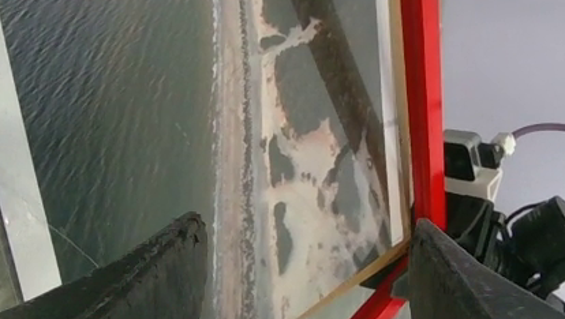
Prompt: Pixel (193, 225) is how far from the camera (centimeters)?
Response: 13.3 cm.

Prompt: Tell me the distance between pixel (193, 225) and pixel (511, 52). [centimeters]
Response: 80.3 cm.

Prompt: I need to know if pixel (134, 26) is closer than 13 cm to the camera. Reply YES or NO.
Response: NO.

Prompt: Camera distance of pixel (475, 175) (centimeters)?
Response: 52.2 cm.

